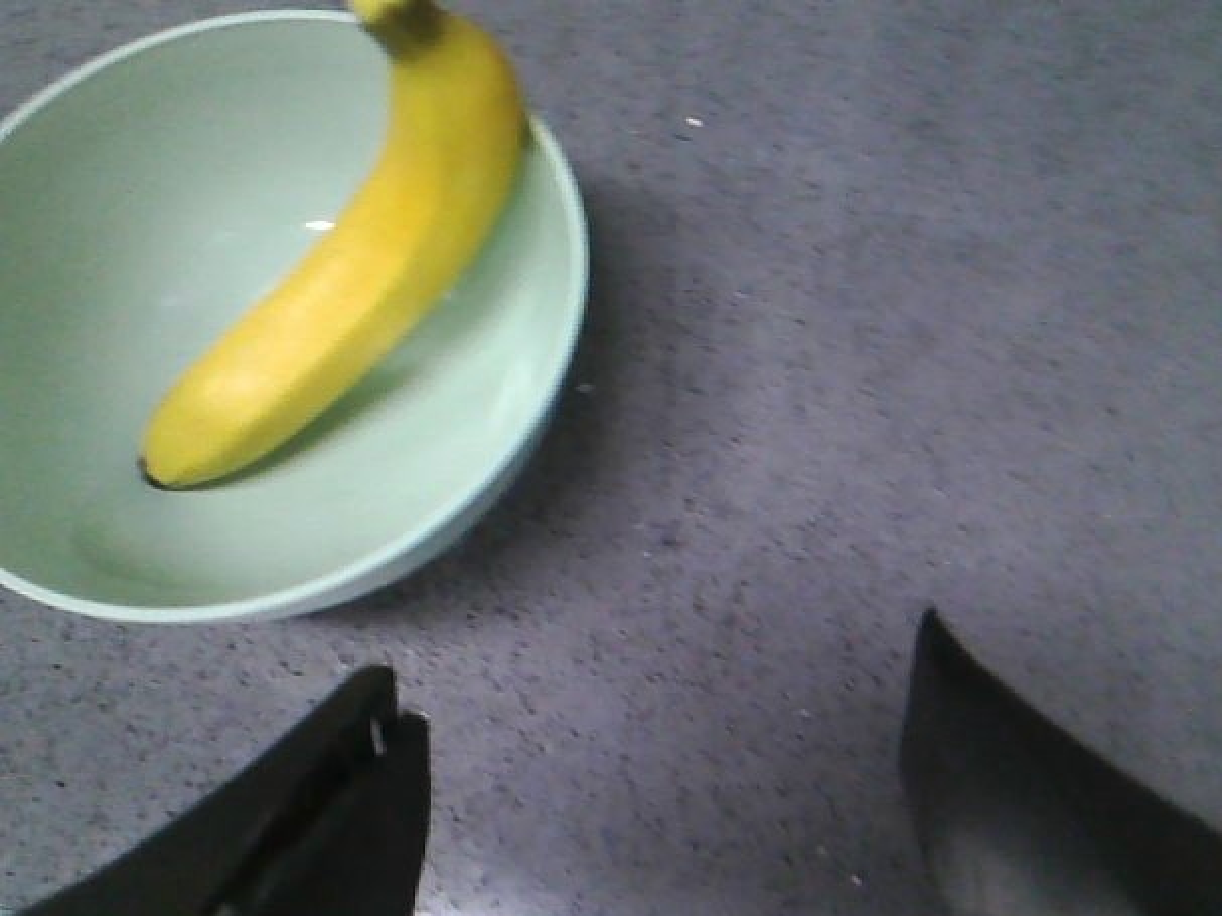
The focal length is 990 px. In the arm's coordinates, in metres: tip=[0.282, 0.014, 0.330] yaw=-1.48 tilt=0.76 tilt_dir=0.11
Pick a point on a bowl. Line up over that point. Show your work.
Bowl: at (172, 176)
Going straight down, the gripper lands at: (679, 827)
Gap right in the picture: about -0.165 m
Gap up in the picture: about 0.210 m
Picture right, in the arm's axes = (cos(yaw), sin(yaw)) = (cos(-1.48), sin(-1.48)) = (0.091, -0.996)
Picture up, in the arm's axes = (-sin(yaw), cos(yaw)) = (0.996, 0.091)
Move = gap right * picture right + gap up * picture up = -0.165 * (0.091, -0.996) + 0.210 * (0.996, 0.091) = (0.194, 0.183) m
Target = tip + move = (0.282, 0.014) + (0.194, 0.183) = (0.476, 0.197) m
Distance to move = sqrt(0.194^2 + 0.183^2) = 0.267 m
Lined up before moving (within 0.02 m)? 0.267 >= 0.02, so no
